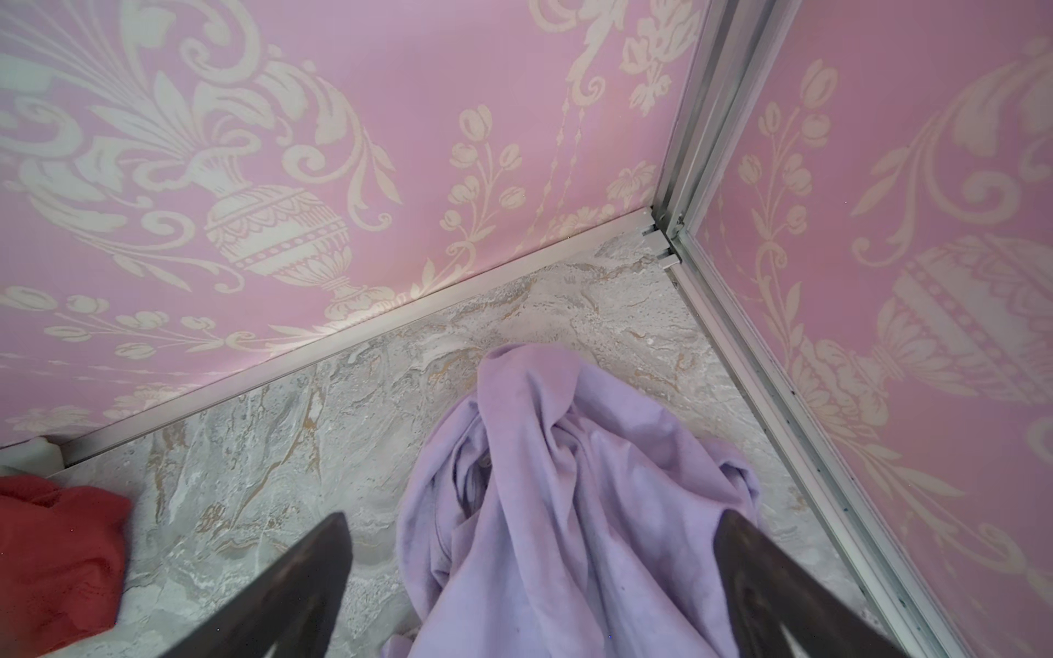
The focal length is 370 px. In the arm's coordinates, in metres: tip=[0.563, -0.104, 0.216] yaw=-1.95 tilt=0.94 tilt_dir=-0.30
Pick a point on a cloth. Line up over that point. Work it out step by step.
Cloth: at (568, 499)
Spot straight below the gripper: (548, 525)
Offset right in the picture ≈ 0.011 m
Offset up in the picture ≈ 0.011 m
Picture right, in the arm's axes = (cos(yaw), sin(yaw)) = (cos(-1.95), sin(-1.95)) = (-0.370, -0.929)
Picture up, in the arm's axes = (-sin(yaw), cos(yaw)) = (0.929, -0.370)
Move = offset right × picture right + offset up × picture up = 0.011 × (-0.370, -0.929) + 0.011 × (0.929, -0.370) = (0.006, -0.014) m
New position = tip + move = (0.563, -0.104) + (0.006, -0.014) = (0.569, -0.118) m
Distance to move = √(0.006² + (-0.014)²) = 0.015 m
Already lined up (within 0.02 m)? 0.015 < 0.02, so yes
